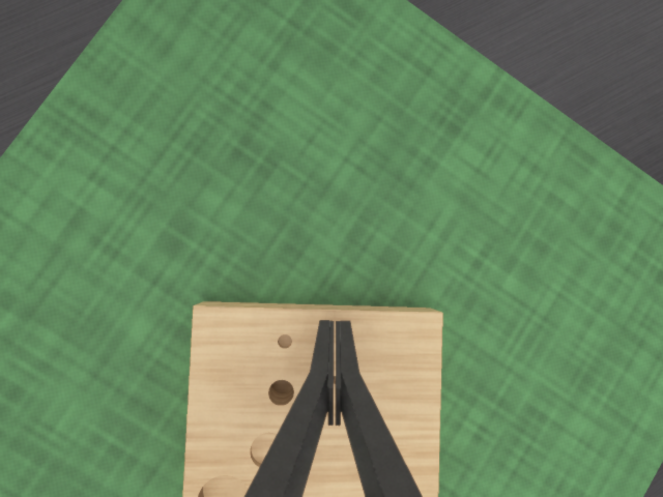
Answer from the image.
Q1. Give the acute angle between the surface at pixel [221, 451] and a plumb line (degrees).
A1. 90

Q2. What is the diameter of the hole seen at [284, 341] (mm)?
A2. 7

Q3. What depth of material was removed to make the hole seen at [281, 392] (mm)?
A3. 16

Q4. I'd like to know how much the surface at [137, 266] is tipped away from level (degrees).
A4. 0

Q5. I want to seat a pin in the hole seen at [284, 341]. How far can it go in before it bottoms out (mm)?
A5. 4

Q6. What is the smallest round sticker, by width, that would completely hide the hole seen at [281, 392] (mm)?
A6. 12

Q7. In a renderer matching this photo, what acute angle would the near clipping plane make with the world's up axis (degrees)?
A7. 85

